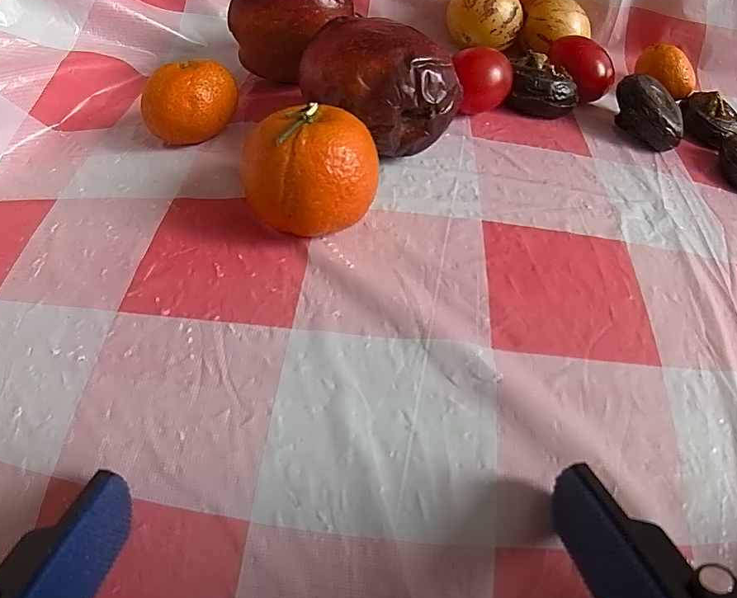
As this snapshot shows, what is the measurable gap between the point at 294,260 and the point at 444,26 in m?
0.20

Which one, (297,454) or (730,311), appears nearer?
(297,454)

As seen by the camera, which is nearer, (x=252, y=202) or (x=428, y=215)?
(x=252, y=202)

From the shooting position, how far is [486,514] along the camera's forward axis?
109mm

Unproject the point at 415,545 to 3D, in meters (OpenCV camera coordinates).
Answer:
(0.011, 0.055, 0.104)

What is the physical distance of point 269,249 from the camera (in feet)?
0.53

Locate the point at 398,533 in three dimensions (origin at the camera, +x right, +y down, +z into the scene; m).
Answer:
(0.007, 0.053, 0.106)

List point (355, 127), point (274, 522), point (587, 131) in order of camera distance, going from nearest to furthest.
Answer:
point (274, 522) < point (355, 127) < point (587, 131)

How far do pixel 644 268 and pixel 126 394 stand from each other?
0.571 ft

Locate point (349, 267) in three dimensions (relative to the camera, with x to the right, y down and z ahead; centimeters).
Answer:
(-0.6, -1.0, 15.8)

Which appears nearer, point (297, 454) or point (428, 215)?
point (297, 454)

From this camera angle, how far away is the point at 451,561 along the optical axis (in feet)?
0.33

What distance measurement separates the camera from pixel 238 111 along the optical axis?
8.68 inches

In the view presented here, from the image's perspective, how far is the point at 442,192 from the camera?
0.603 ft

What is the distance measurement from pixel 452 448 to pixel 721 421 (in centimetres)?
8.8

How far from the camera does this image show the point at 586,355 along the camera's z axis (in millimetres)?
139

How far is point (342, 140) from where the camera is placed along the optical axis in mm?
145

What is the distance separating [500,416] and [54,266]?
0.15 metres

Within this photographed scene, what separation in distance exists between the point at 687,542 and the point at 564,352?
2.57 inches

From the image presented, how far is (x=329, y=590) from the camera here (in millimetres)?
97

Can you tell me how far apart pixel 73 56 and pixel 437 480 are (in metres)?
0.27

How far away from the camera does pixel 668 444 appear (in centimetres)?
12.0

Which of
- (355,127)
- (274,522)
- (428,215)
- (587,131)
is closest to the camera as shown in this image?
(274,522)
